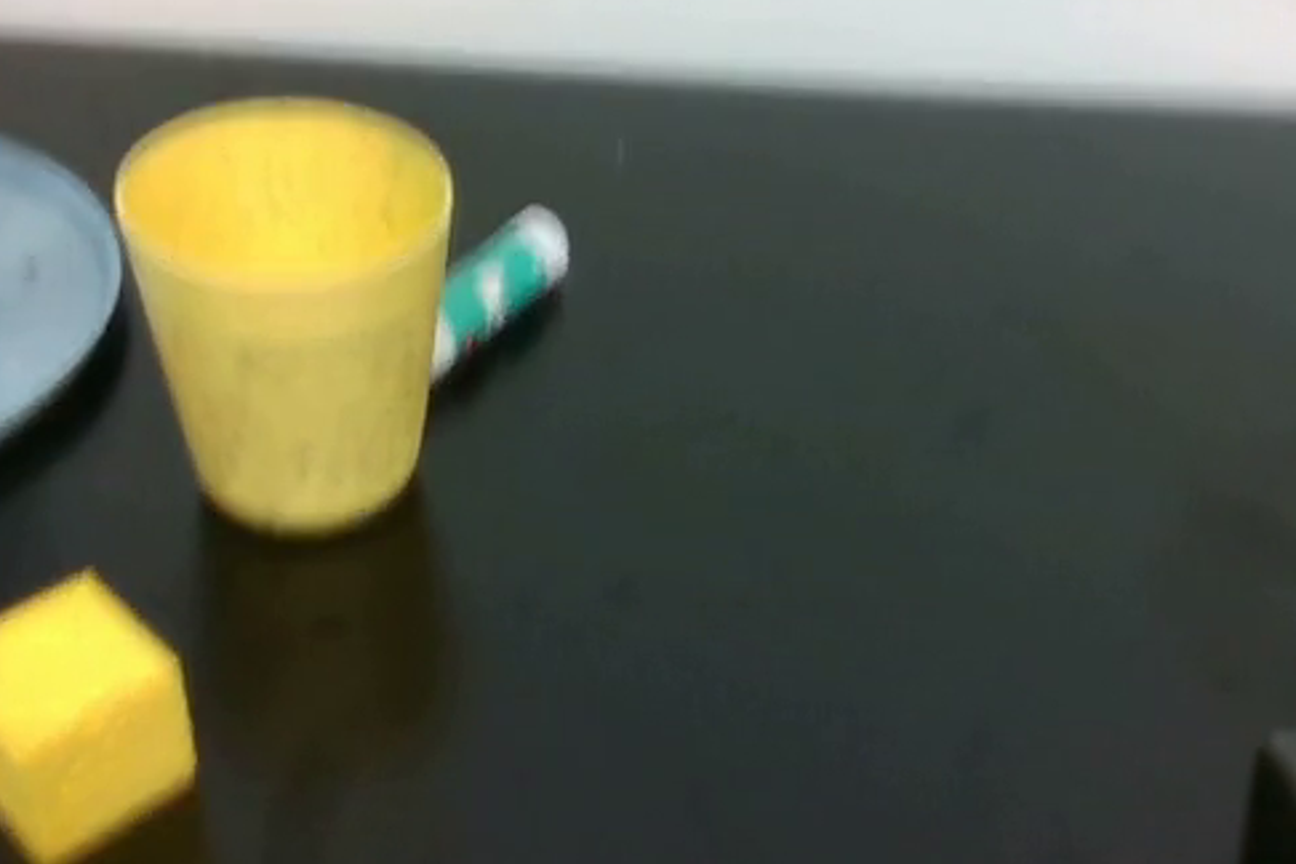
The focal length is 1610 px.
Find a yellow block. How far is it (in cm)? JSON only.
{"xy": [65, 716], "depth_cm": 31.5}
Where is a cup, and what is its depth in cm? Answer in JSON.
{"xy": [289, 310], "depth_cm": 35.8}
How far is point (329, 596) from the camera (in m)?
0.391
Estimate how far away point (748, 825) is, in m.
0.351
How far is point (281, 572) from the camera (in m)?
0.396
